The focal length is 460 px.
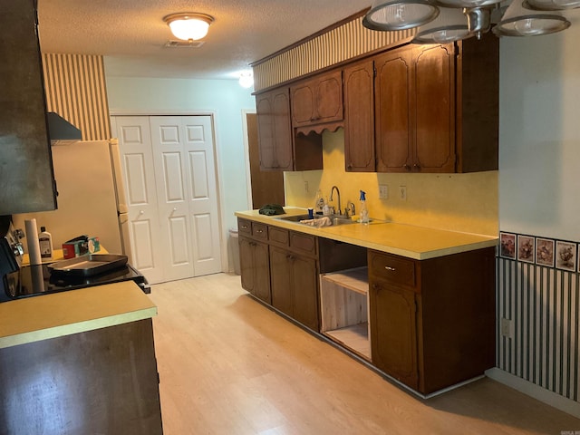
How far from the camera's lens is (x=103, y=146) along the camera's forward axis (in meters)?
3.65

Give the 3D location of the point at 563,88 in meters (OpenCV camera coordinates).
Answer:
(1.41, -0.67, 2.37)

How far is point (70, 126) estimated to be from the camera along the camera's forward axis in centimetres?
290

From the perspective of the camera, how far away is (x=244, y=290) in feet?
16.9

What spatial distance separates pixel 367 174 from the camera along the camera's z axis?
3773 mm

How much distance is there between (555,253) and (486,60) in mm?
1147

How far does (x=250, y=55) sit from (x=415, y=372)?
10.7 feet

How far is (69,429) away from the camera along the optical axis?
1835 millimetres

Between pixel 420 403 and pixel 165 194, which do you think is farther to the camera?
pixel 165 194

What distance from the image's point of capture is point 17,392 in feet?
5.76

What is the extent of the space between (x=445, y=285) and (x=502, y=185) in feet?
2.27

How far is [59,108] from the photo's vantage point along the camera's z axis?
3902 mm

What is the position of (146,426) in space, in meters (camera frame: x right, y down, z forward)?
(-0.61, 0.89, 1.95)

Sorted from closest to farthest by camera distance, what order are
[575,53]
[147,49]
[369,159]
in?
[575,53] → [369,159] → [147,49]

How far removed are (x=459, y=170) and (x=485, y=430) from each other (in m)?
1.41

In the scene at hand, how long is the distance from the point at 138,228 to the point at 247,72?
2.24 metres

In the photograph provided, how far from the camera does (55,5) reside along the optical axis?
2748 millimetres

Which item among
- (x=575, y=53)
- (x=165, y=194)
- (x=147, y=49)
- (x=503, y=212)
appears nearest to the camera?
(x=575, y=53)

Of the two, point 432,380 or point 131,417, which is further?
point 432,380

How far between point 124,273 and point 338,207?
216cm

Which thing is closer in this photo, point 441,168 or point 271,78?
point 441,168

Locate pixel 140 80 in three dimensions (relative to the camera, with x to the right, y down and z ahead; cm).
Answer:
(-171, -158, 527)

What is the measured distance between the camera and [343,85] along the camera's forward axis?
3.52m
